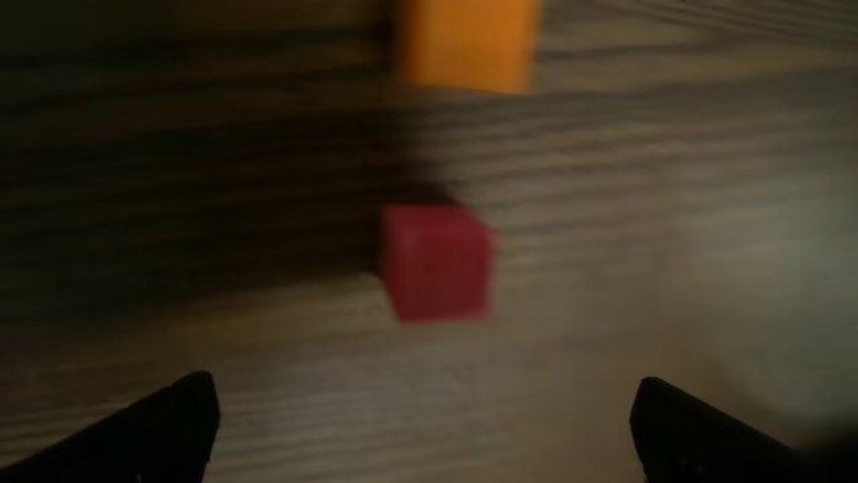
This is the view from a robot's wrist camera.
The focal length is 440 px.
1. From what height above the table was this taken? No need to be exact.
Approx. 0.12 m.
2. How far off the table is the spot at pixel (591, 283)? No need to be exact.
Approx. 0.00 m.
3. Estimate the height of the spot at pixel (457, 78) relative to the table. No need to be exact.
Approx. 0.03 m.
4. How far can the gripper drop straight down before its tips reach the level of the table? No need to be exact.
Approx. 0.05 m.
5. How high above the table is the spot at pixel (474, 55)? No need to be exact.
Approx. 0.03 m.
